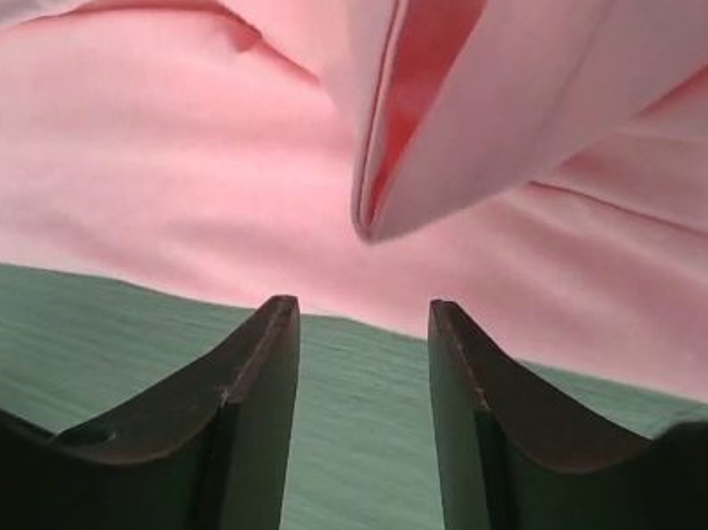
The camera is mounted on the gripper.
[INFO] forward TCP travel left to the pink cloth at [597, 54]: 3.7 cm
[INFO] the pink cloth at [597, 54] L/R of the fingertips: right
